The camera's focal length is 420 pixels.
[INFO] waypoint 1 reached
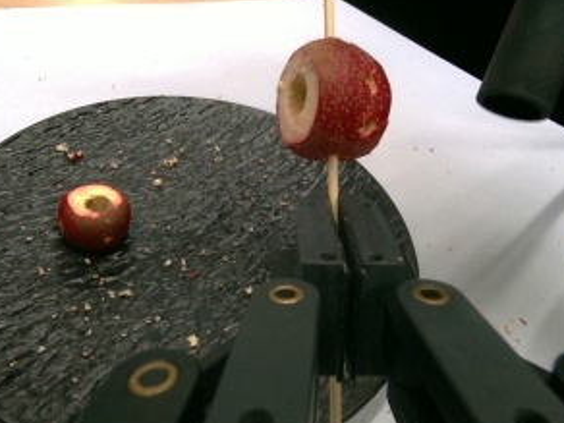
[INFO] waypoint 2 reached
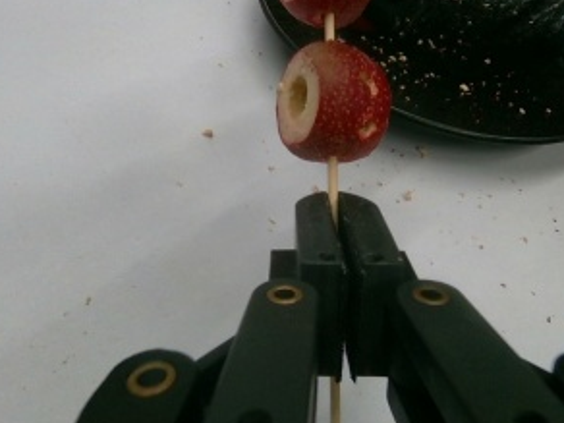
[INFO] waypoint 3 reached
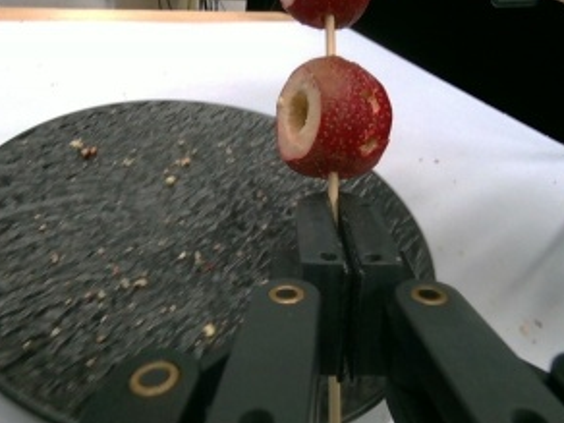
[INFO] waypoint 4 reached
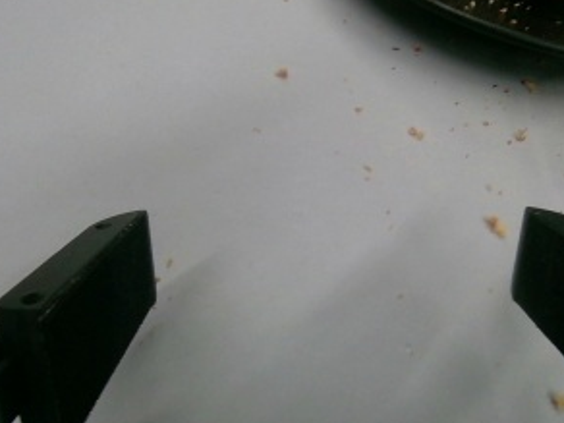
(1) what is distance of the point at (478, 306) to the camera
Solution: Around 12 centimetres.
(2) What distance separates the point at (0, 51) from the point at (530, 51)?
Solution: Around 21 centimetres.
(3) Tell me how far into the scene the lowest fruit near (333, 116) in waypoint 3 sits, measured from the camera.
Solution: Around 9 centimetres.
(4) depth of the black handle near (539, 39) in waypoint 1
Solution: Around 13 centimetres.
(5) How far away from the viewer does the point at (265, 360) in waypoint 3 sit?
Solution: Around 6 centimetres.
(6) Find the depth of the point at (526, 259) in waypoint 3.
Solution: Around 26 centimetres.
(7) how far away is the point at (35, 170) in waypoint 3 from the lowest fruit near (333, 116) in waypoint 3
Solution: Around 16 centimetres.
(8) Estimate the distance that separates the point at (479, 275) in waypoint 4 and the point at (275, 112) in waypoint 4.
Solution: Around 9 centimetres.
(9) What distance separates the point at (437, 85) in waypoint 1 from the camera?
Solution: Around 43 centimetres.
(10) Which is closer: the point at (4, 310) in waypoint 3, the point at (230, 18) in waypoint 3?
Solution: The point at (4, 310) in waypoint 3.
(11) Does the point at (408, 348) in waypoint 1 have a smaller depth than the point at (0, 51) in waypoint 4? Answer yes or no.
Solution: Yes.
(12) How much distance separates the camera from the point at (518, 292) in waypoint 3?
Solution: Around 23 centimetres.
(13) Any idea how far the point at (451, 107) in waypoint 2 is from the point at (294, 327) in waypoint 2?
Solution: Around 16 centimetres.
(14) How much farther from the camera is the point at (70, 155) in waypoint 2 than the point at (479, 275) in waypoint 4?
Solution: 5 centimetres.
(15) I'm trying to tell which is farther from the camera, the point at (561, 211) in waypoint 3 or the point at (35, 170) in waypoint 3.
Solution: The point at (561, 211) in waypoint 3.
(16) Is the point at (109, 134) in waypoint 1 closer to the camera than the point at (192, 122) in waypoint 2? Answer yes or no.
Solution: No.
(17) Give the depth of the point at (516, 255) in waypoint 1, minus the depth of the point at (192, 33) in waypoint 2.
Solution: 4 centimetres.
